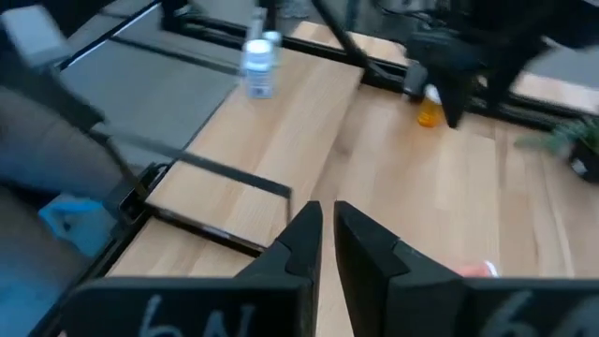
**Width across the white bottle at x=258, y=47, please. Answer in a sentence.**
It's about 4.3 centimetres across.

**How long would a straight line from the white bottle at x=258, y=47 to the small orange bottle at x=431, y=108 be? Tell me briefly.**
Approximately 31.7 centimetres.

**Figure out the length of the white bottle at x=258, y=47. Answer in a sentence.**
I'd put the white bottle at x=258, y=47 at 9.3 centimetres.

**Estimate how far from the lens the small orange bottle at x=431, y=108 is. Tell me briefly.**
About 53.7 centimetres from the camera.

